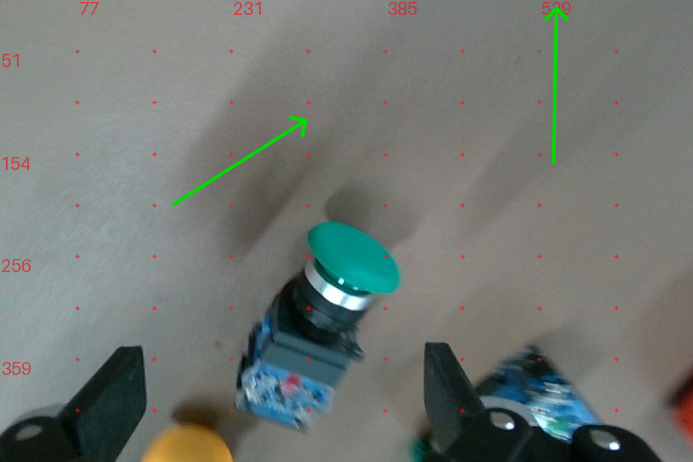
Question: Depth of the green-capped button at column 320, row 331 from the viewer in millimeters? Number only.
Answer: 181

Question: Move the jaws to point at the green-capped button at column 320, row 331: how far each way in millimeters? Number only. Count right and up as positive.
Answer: +11, +1

